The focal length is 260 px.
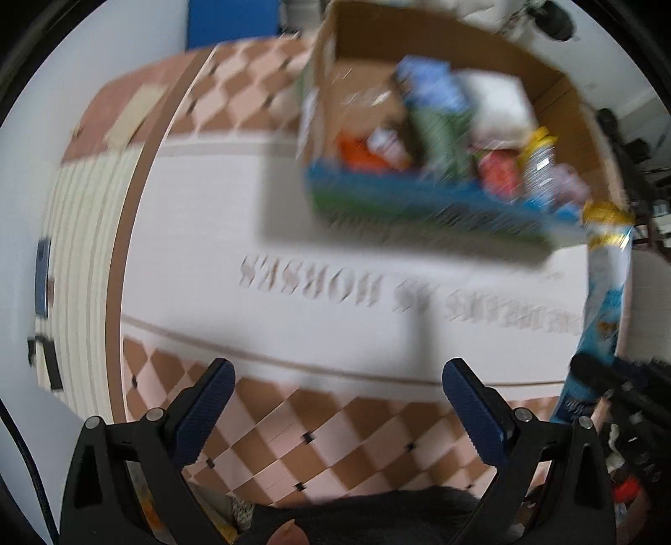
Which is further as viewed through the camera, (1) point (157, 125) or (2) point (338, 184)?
(1) point (157, 125)

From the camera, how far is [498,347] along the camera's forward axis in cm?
26.4

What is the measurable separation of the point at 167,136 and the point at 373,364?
407 millimetres

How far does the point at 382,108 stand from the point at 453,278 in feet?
0.732

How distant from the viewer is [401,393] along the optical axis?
261 mm

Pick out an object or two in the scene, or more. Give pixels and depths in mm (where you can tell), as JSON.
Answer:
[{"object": "round desk", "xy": [336, 294], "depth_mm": 262}, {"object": "cardboard box", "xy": [420, 50]}]

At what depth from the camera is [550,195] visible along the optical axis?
20.7 cm

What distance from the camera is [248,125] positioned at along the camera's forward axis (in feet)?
0.874

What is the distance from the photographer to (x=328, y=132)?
258mm

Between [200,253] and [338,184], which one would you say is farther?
[200,253]

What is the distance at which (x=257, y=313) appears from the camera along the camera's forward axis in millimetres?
260

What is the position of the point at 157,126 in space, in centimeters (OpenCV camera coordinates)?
(-27.6, -24.0, 26.5)

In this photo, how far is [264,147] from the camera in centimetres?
26.6

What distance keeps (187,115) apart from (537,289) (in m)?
0.544

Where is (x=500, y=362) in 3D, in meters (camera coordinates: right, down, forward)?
(0.203, 0.098, 0.264)

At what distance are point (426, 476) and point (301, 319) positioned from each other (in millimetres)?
271

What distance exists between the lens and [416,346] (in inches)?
10.33
